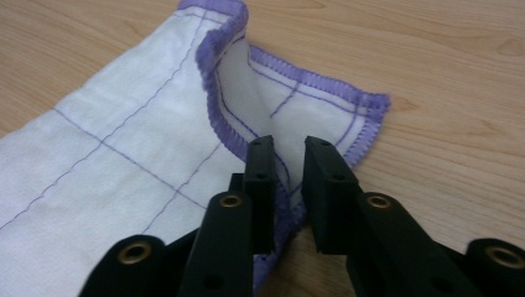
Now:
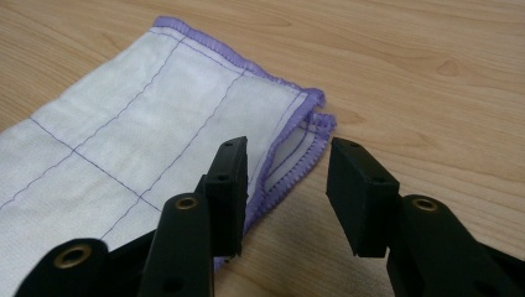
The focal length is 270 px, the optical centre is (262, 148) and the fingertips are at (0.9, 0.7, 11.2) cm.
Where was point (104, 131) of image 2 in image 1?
[133, 121]
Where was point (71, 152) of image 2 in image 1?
[99, 144]
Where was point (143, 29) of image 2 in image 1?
[166, 15]
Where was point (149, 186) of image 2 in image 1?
[186, 179]
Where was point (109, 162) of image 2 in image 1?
[141, 154]
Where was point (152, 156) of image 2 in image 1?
[188, 146]
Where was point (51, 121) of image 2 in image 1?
[76, 112]
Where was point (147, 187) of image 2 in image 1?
[184, 180]
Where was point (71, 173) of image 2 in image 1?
[101, 167]
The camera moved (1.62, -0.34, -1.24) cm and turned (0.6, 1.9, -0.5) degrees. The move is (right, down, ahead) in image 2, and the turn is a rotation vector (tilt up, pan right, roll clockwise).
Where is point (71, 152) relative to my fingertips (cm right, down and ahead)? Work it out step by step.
In image 1: (99, 144)
Lens distortion: small
Without the rotation = (99, 144) rotated by (-0.6, -1.9, 0.5) degrees = (87, 145)
Parallax in x = 87 - 71 = 16 px
Pixels from centre = 87 - 262 = -175 px
Depth = (focal length × move right - pixels from centre × move ahead) / parallax = (270 × 1.62 - (-175) × (-1.24)) / 16 = (437.4 - 217) / 16 = 220.4 / 16 = 13.8 cm
Right of the camera = (x - centre x) × depth / focal length = (71 - 262) × 13.8 / 270 = -9.8 cm
Down from the camera = (y - centre y) × depth / focal length = (152 - 148) × 13.8 / 270 = 0.2 cm
From the fingertips = (right, down, depth) - fingertips = (-9.8, 0.2, 13.8) - (0.9, 0.7, 11.2) = (-10.7, -0.5, 2.6) cm
Between the fingers? no
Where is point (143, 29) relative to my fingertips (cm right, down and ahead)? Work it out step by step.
In image 1: (166, 15)
Lens distortion: small, but there's too little parallax to triangulate reliably
Depth by eye ≈ 19.6 cm
Right of the camera = (x - centre x) × depth / focal length = (143 - 262) × 19.6 / 270 = -8.6 cm
Down from the camera = (y - centre y) × depth / focal length = (29 - 148) × 19.6 / 270 = -8.6 cm
From the fingertips = (right, down, depth) - fingertips = (-8.6, -8.6, 19.6) - (0.9, 0.7, 11.2) = (-9.5, -9.3, 8.4) cm
Between the fingers? no
